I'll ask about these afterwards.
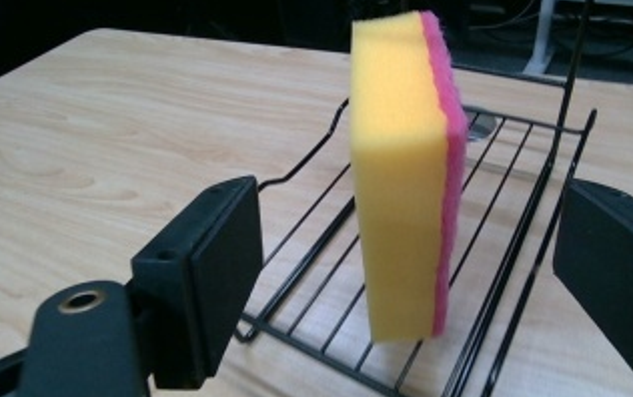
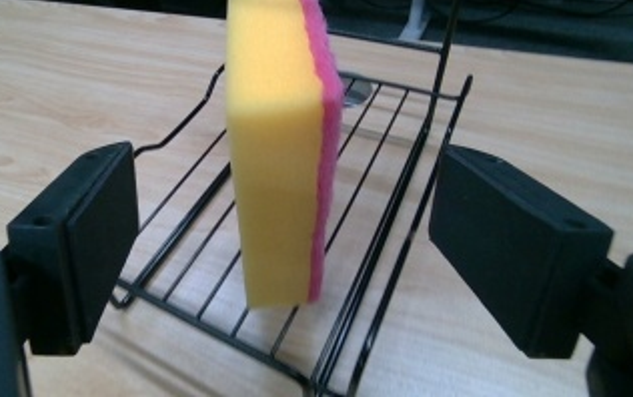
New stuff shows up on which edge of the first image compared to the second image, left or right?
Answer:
left
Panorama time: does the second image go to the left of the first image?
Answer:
no
